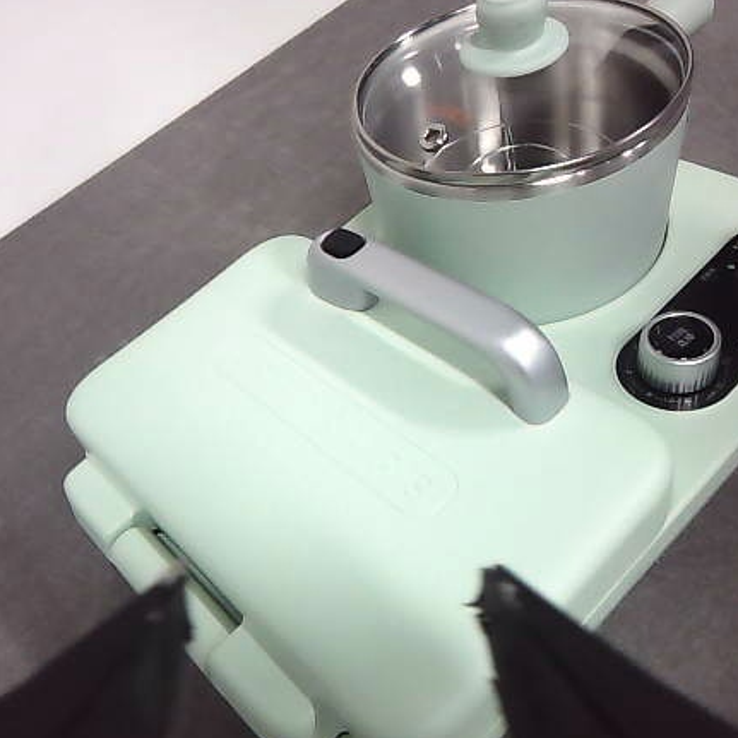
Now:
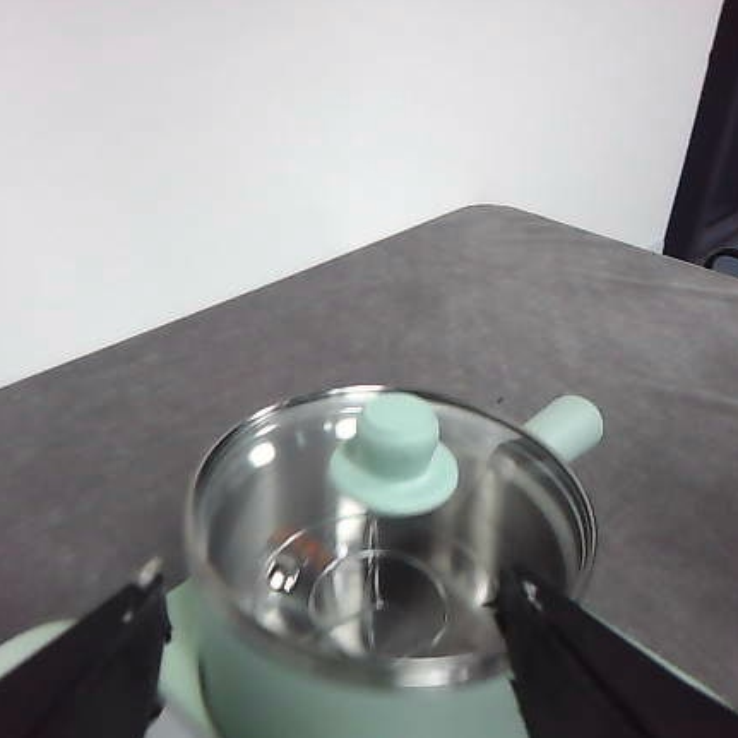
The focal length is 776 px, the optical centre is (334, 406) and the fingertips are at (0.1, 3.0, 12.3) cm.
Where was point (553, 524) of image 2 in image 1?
[652, 68]
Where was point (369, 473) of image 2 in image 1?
[493, 50]
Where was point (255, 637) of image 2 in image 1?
[428, 185]
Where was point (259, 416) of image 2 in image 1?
[401, 40]
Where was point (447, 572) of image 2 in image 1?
[572, 148]
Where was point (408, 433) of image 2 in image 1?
[520, 1]
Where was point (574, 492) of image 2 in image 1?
[671, 39]
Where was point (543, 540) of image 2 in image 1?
[643, 85]
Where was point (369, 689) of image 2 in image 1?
[516, 196]
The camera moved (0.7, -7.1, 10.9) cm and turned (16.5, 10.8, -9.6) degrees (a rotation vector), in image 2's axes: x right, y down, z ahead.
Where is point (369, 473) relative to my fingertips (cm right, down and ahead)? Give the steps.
Match in image 1: (493, 50)
Lens distortion: small
Corrected for the turn = (493, 50) rotated by (-16.5, -10.8, 9.6) degrees = (371, 316)
Disparity in y = 316 - 473 = -157 px
Pixels from centre = 316 - 406 = -90 px
Depth = (focal length * move down - pixels from centre * move ahead) / disparity = (776 * (-7.1) - (-90) * 10.9) / (-157) = (-5509.6 - (-981)) / (-157) = -4528.6 / (-157) = 28.8 cm
Right of the camera = (x - centre x) * depth / focal length = (369 - 334) * 28.8 / 776 = 1.3 cm
Down from the camera = (y - centre y) * depth / focal length = (473 - 406) * 28.8 / 776 = 2.5 cm
From the fingertips = (right, down, depth) - fingertips = (1.3, 2.5, 28.8) - (0.1, 3.0, 12.3) = (1.2, -0.5, 16.5) cm
Between the fingers? no
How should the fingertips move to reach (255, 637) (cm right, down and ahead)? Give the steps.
Match in image 1: (428, 185)
Lens distortion: small
Corrected for the turn = (428, 185) rotated by (-16.5, -10.8, 9.6) degrees = (296, 420)
Disparity in y = 420 - 637 = -217 px
Pixels from centre = 420 - 406 = 14 px
Depth = (focal length * move down - pixels from centre * move ahead) / disparity = (776 * (-7.1) - 14 * 10.9) / (-217) = (-5509.6 - 152.6) / (-217) = -5662.2 / (-217) = 26.1 cm
Right of the camera = (x - centre x) * depth / focal length = (255 - 334) * 26.1 / 776 = -2.7 cm
Down from the camera = (y - centre y) * depth / focal length = (637 - 406) * 26.1 / 776 = 7.8 cm
From the fingertips = (right, down, depth) - fingertips = (-2.7, 7.8, 26.1) - (0.1, 3.0, 12.3) = (-2.8, 4.8, 13.8) cm
Between the fingers? no
